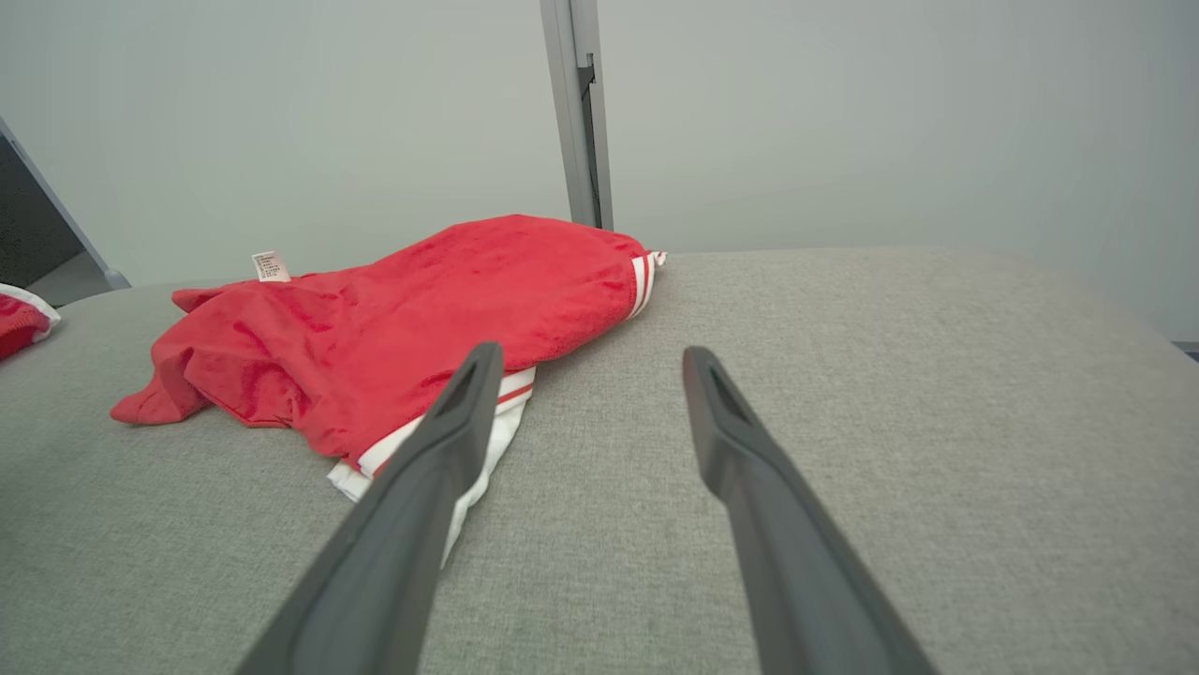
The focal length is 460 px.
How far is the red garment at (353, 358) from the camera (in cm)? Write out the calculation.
Real span ≈ 35.2 cm
Edges: (113, 416), (648, 289)
Apparent span = √((648 - 113)² + (416 - 289)²) = 550 px
Distance = focal length · real span / apparent span = 460 · 35.2 / 550 = 29.4 cm
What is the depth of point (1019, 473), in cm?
20.1
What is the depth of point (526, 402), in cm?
26.2
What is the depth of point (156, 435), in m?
0.273
